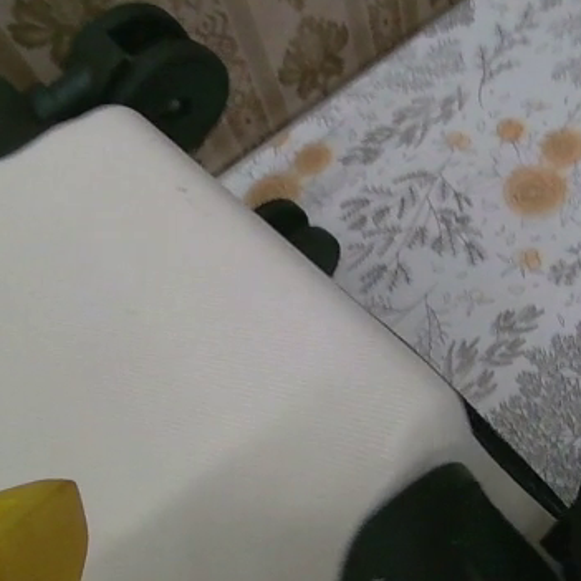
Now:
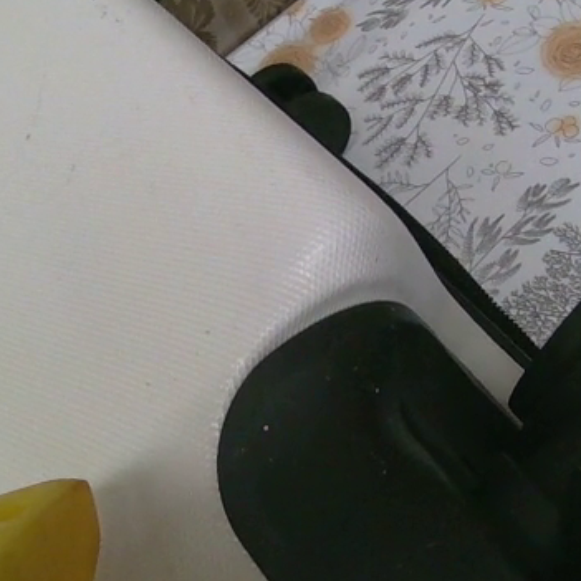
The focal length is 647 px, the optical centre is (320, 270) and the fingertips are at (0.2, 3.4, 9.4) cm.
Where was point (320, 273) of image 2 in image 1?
[409, 447]
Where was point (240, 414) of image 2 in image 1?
[356, 567]
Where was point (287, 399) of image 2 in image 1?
[391, 555]
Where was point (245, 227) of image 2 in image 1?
[344, 406]
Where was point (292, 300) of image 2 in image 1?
[388, 470]
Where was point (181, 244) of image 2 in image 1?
[289, 417]
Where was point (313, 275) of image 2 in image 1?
[404, 448]
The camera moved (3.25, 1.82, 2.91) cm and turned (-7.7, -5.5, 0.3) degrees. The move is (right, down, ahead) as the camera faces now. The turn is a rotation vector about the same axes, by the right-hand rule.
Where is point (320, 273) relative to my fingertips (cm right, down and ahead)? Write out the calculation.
In image 1: (409, 447)
Lens distortion: small
Without the rotation = (409, 447) rotated by (7.7, 5.5, -0.3) degrees = (471, 358)
Parallax in x = 471 - 320 = 151 px
Pixels from centre = 471 - 320 = 151 px
Depth = (focal length * move right - pixels from centre * move ahead) / parallax = (647 * 3.25 - 151 * 2.91) / 151 = (2102.75 - 439.41) / 151 = 1663.34 / 151 = 11.0 cm
Right of the camera = (x - centre x) * depth / focal length = (320 - 320) * 11.0 / 647 = 0.0 cm
Down from the camera = (y - centre y) * depth / focal length = (273 - 270) * 11.0 / 647 = 0.1 cm
From the fingertips = (right, down, depth) - fingertips = (0.0, 0.1, 11.0) - (0.2, 3.4, 9.4) = (-0.2, -3.3, 1.6) cm
If I closed now, would that point be between the fingertips? no
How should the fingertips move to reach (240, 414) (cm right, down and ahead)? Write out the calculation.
In image 1: (356, 567)
Lens distortion: small
Without the rotation = (356, 567) rotated by (7.7, 5.5, -0.3) degrees = (417, 469)
Parallax in x = 417 - 240 = 177 px
Pixels from centre = 417 - 320 = 97 px
Depth = (focal length * move right - pixels from centre * move ahead) / parallax = (647 * 3.25 - 97 * 2.91) / 177 = (2102.75 - 282.27) / 177 = 1820.48 / 177 = 10.3 cm
Right of the camera = (x - centre x) * depth / focal length = (240 - 320) * 10.3 / 647 = -1.3 cm
Down from the camera = (y - centre y) * depth / focal length = (414 - 270) * 10.3 / 647 = 2.3 cm
From the fingertips = (right, down, depth) - fingertips = (-1.3, 2.3, 10.3) - (0.2, 3.4, 9.4) = (-1.5, -1.1, 0.9) cm
If I closed now, would that point be between the fingertips? maybe
